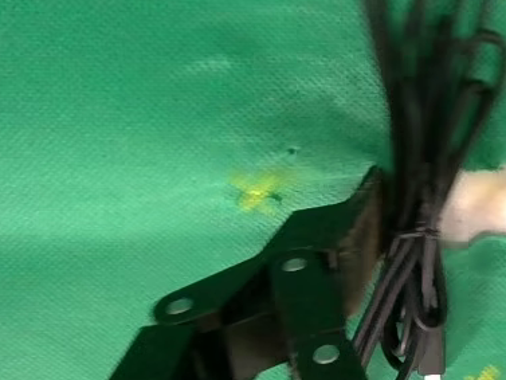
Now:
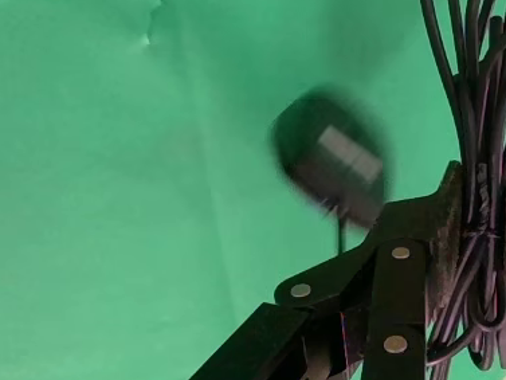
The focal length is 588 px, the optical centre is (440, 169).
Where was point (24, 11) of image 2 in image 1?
out of view
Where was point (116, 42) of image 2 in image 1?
out of view
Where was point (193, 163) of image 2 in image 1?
out of view
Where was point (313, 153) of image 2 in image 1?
out of view
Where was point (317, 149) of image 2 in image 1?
out of view
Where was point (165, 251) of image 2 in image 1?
out of view
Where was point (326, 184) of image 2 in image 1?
out of view
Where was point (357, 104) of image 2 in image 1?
out of view
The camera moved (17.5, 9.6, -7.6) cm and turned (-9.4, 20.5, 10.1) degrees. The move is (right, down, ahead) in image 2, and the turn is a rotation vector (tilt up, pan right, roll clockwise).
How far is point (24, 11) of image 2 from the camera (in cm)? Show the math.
In image 1: out of view, so can't triangulate
Depth by eye ~ 26.8 cm
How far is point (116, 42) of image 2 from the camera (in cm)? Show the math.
In image 1: out of view, so can't triangulate
Depth by eye ~ 28.7 cm
